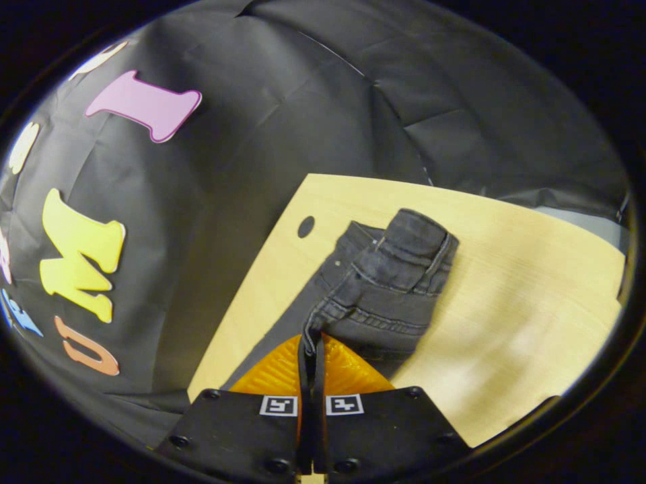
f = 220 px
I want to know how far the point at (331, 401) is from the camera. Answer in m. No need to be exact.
0.06 m.
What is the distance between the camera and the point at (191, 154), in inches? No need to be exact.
15 in.
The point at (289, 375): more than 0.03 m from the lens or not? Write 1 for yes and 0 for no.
1
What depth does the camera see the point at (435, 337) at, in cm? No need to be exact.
18 cm.
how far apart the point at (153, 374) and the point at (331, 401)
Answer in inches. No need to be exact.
33 in.
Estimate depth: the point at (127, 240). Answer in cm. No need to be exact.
35 cm.
